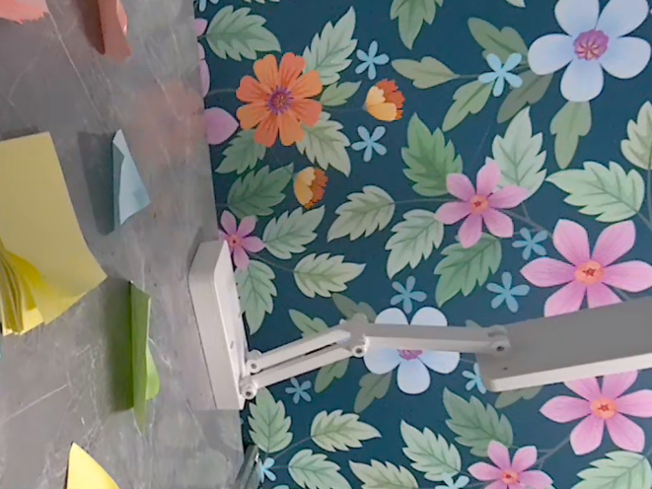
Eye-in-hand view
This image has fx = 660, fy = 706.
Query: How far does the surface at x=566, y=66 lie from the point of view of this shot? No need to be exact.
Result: Approx. 28 inches.
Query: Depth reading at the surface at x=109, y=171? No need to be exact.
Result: Approx. 16 inches.
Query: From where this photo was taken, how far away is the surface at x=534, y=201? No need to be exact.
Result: Approx. 29 inches.
